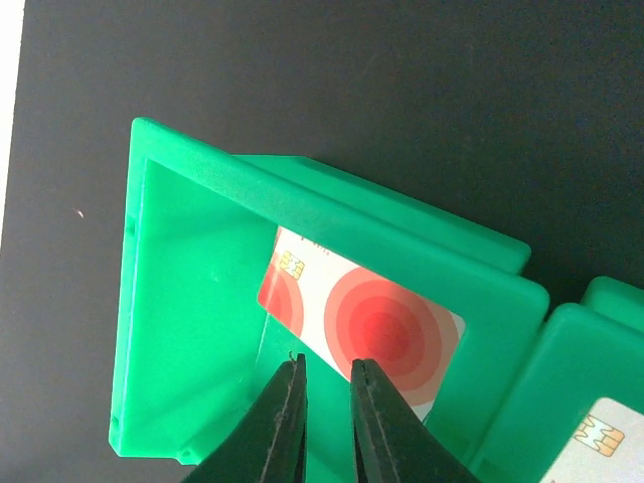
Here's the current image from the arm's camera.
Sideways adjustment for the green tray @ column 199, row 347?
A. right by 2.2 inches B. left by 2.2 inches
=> B
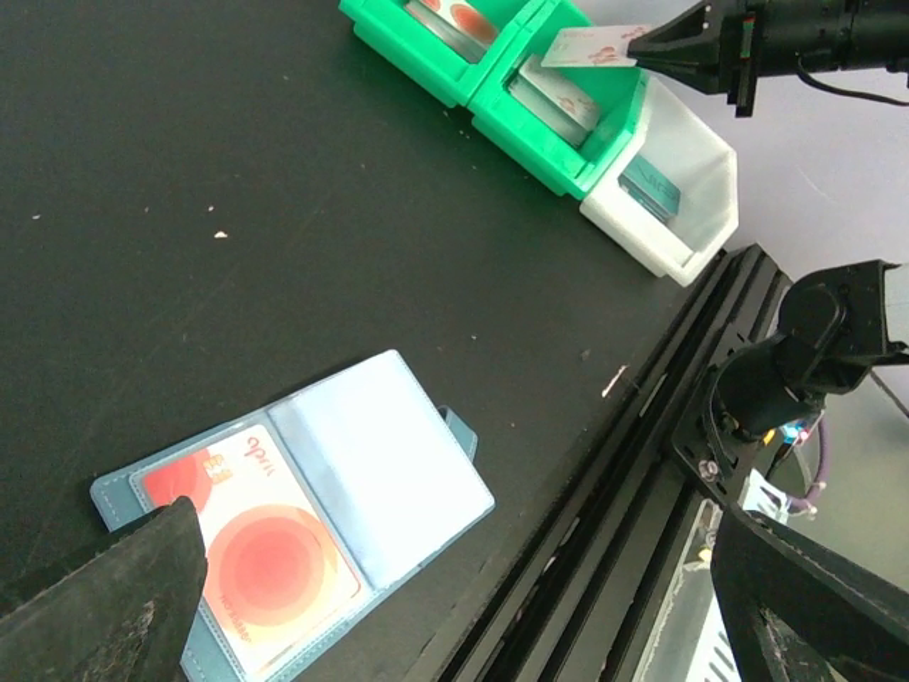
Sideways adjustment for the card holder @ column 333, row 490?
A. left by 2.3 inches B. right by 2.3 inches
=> A
